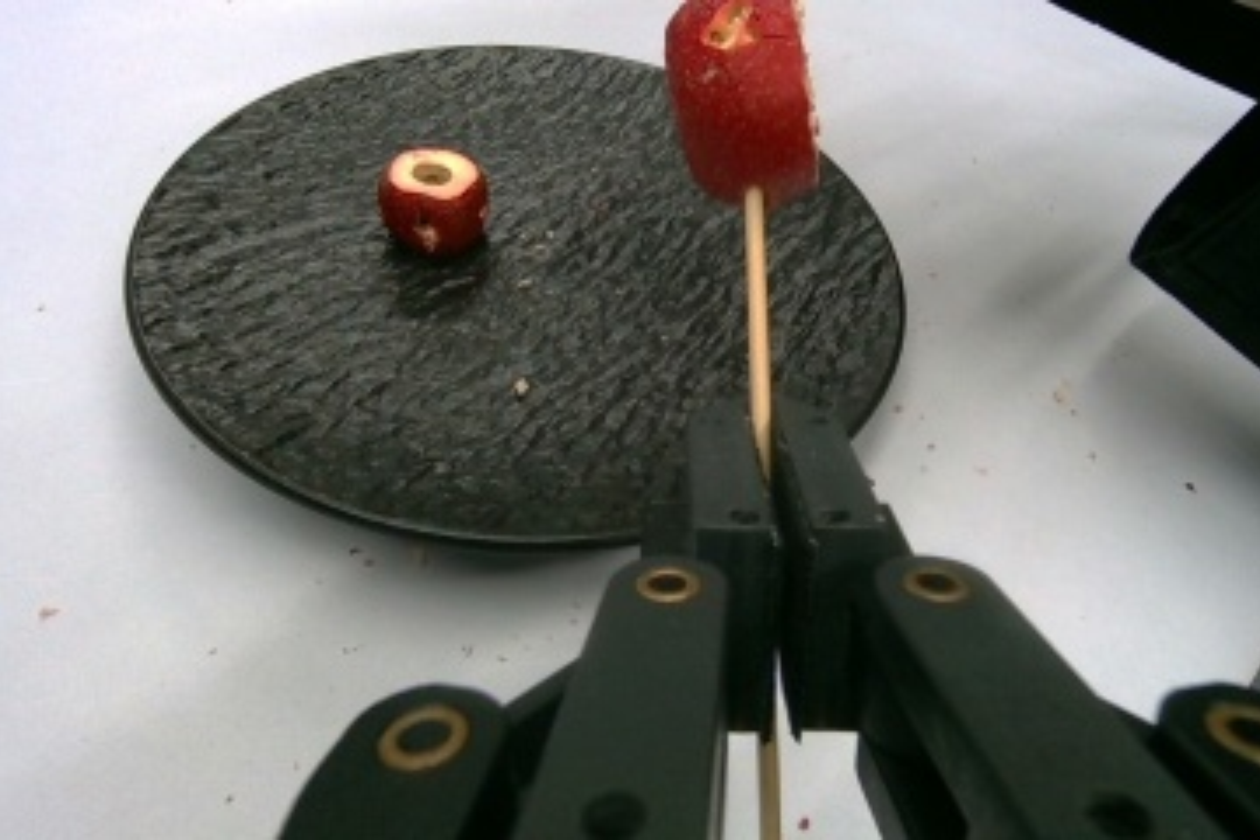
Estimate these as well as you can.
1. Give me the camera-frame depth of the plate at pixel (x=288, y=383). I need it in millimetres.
176 mm
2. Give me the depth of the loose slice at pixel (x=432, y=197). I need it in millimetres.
209 mm
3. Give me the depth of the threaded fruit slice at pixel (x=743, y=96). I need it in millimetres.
90 mm
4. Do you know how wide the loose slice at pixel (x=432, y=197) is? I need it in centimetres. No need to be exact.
3 cm
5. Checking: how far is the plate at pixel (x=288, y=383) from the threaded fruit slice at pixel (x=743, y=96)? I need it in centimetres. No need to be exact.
13 cm
